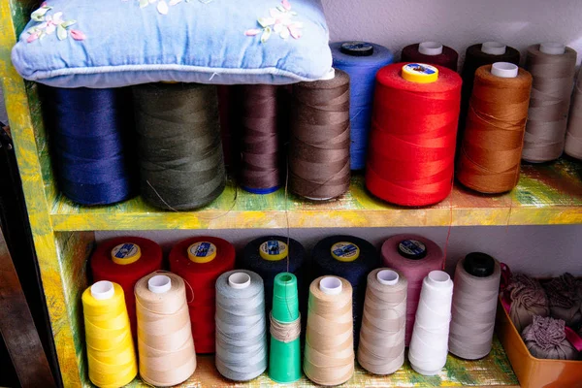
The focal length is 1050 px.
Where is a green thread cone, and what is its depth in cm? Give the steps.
Location: (284, 314)
Edges: (284, 382), (285, 273)
Size in pixels = sqrt((285 - 284)^2 + (382 - 273)^2) = 109 px
True size: about 14.8 cm
Distance = focal length * true size / size in pixels = 1050 * 14.8 / 109 = 142.6 cm
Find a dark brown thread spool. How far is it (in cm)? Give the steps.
Location: (320, 138)
Edges: (316, 200), (335, 70)
Size in pixels = sqrt((335 - 316)^2 + (200 - 70)^2) = 131 px
True size: about 15.8 cm
Distance = focal length * true size / size in pixels = 1050 * 15.8 / 131 = 126.6 cm
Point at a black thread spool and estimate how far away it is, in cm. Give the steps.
Location: (178, 145)
Edges: (172, 83), (186, 210)
Size in pixels = sqrt((186 - 172)^2 + (210 - 83)^2) = 128 px
True size: about 14.9 cm
Distance = focal length * true size / size in pixels = 1050 * 14.9 / 128 = 122.2 cm
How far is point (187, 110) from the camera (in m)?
1.206
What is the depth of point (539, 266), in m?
1.608
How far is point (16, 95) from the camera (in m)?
1.188
